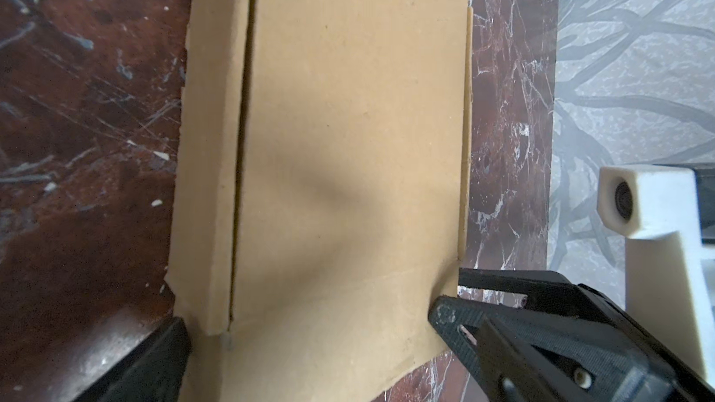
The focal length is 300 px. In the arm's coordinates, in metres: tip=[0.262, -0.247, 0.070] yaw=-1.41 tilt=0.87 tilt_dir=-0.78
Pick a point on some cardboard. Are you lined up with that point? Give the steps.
Cardboard: pixel (321, 201)
Where the gripper would land if lowered straight down: (301, 320)
Error right in the picture ~ 0.008 m
Error up in the picture ~ 0.039 m
Picture right, in the arm's axes = (cos(yaw), sin(yaw)) = (cos(-1.41), sin(-1.41)) = (0.160, -0.987)
Picture up, in the arm's axes = (-sin(yaw), cos(yaw)) = (0.987, 0.160)
Move = error right * picture right + error up * picture up = 0.008 * (0.160, -0.987) + 0.039 * (0.987, 0.160) = (0.040, -0.002) m
Goal = tip + move = (0.262, -0.247) + (0.040, -0.002) = (0.302, -0.249) m
Length of the move = sqrt(0.040**2 + (-0.002)**2) = 0.040 m
Lined up (within 0.02 m)? 0.040 >= 0.02, so no
